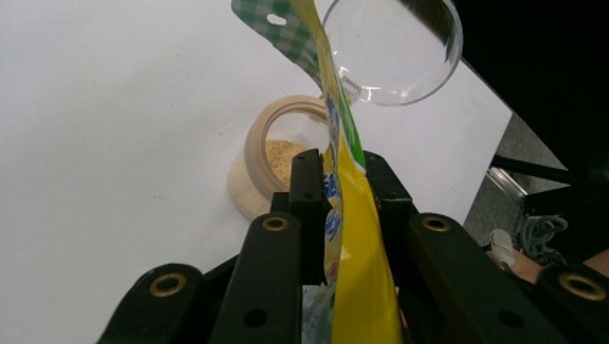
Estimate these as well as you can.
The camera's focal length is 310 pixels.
Please report the distance between the lens and the bag at (359,273). In m, please.
0.072
If I'm looking through this camera, how far away is the point at (580,122) in m?
1.110
Need to know if the point at (56,195) is further from the camera than the point at (438,138). Write 1 for yes and 0 for no.
0
In this picture, how far from the camera is the point at (303,189) in m?
0.087
